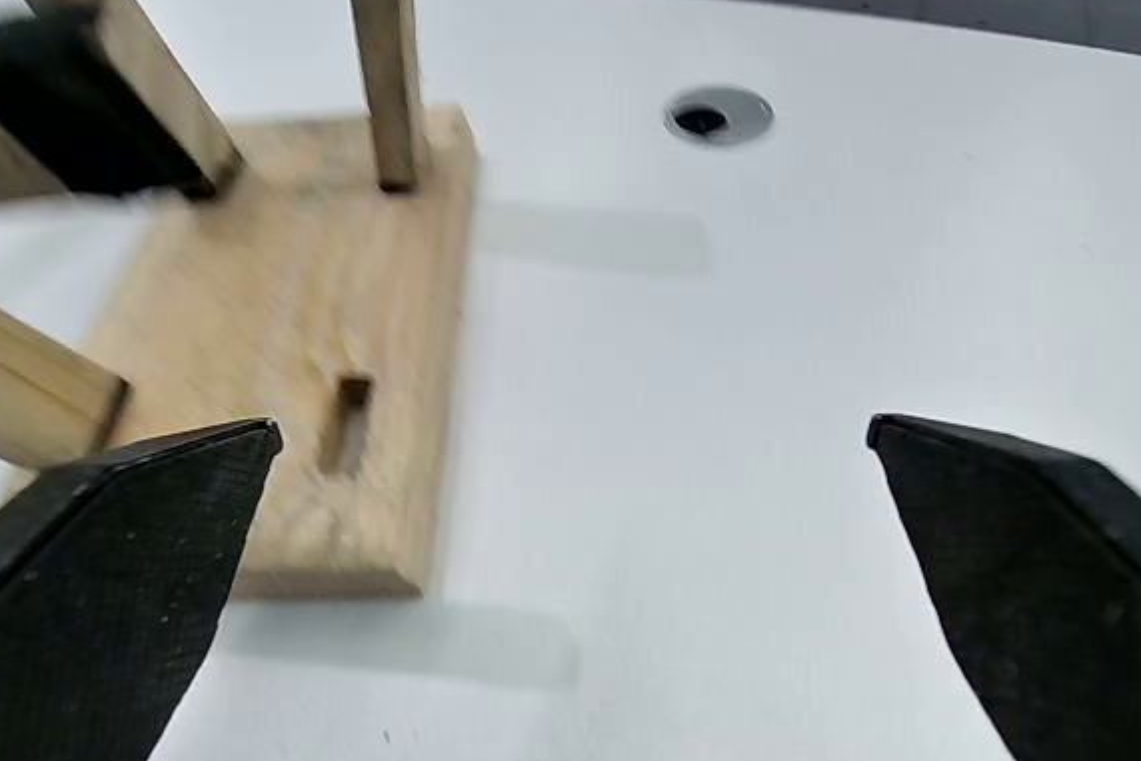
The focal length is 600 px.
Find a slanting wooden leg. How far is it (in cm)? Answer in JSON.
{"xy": [394, 128], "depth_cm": 25.1}
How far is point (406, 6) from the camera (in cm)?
22.9
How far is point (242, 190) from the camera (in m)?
0.271
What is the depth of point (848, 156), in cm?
30.3
